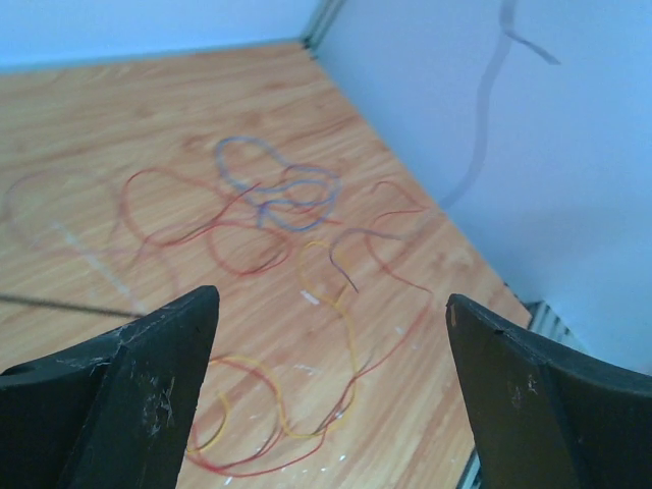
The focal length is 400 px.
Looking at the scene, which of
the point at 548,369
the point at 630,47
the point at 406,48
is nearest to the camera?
the point at 548,369

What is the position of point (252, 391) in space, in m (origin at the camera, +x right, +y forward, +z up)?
(-0.084, 0.415, -0.150)

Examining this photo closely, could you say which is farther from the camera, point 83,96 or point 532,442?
point 83,96

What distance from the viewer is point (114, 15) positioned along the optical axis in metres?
0.497

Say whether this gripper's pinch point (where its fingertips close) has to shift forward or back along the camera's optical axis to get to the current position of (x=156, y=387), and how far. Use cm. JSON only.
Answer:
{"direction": "back", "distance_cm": 5.0}

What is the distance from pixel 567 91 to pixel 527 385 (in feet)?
2.288

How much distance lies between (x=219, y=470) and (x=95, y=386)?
1.135 feet

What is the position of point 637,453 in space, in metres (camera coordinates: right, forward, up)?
(0.044, 0.057, -0.030)

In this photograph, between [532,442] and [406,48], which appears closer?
[532,442]

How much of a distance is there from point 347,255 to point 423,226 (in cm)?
19.6

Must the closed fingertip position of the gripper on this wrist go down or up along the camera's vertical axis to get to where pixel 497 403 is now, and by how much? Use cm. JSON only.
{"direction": "down", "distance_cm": 2.1}

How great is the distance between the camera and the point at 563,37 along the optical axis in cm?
60.3

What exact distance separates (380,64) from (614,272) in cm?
58.6

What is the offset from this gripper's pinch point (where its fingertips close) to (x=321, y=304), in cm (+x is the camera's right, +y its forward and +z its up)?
(-1.3, 36.5, -5.4)

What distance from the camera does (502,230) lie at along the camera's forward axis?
0.791 metres

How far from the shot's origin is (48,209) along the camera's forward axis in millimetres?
396

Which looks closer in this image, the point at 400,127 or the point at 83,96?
the point at 83,96

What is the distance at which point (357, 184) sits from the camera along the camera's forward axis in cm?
67.1

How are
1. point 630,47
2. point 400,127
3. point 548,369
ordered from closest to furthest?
point 548,369 < point 630,47 < point 400,127

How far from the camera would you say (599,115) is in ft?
2.029

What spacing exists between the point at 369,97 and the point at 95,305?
665 mm

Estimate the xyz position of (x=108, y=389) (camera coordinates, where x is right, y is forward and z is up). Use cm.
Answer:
(-4.4, 7.8, -2.8)

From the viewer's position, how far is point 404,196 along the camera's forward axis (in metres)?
0.728

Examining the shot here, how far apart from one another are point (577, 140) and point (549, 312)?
0.344m

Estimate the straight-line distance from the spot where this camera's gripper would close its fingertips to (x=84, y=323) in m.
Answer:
0.318

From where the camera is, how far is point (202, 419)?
0.377 meters

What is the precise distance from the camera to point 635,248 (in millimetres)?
669
